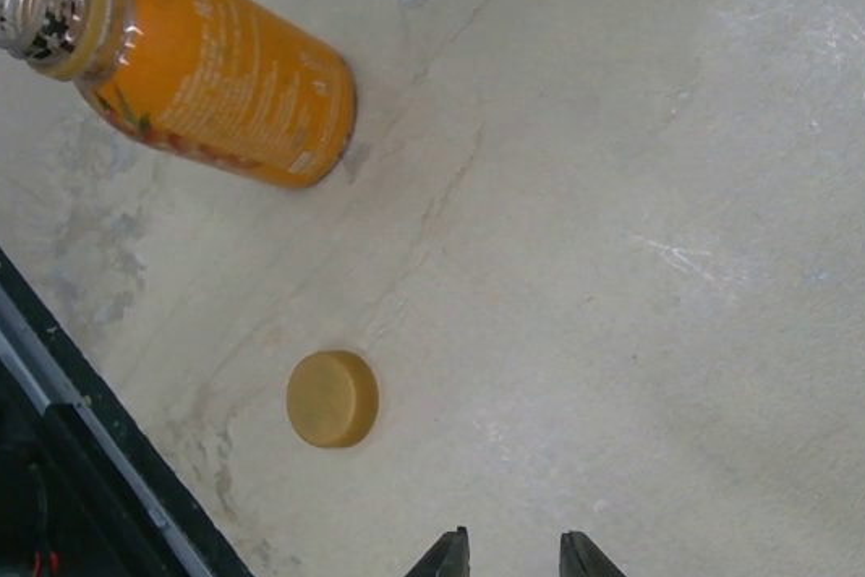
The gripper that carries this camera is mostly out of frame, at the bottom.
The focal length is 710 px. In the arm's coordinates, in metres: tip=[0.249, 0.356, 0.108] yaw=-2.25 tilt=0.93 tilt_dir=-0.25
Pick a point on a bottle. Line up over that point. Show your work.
Bottle: pixel (204, 76)
Where the gripper would land: (656, 509)
Gap right in the picture ~ -0.124 m
Gap up in the picture ~ 0.141 m
Picture right, in the arm's axes = (cos(yaw), sin(yaw)) = (cos(-2.25), sin(-2.25)) = (-0.628, -0.778)
Picture up, in the arm's axes = (-sin(yaw), cos(yaw)) = (0.778, -0.628)
Move = gap right * picture right + gap up * picture up = -0.124 * (-0.628, -0.778) + 0.141 * (0.778, -0.628) = (0.188, 0.008) m
Goal = tip + move = (0.249, 0.356) + (0.188, 0.008) = (0.437, 0.364) m
Length of the move = sqrt(0.188**2 + 0.008**2) = 0.188 m
Lined up before the move (within 0.02 m)? 0.188 >= 0.02, so no
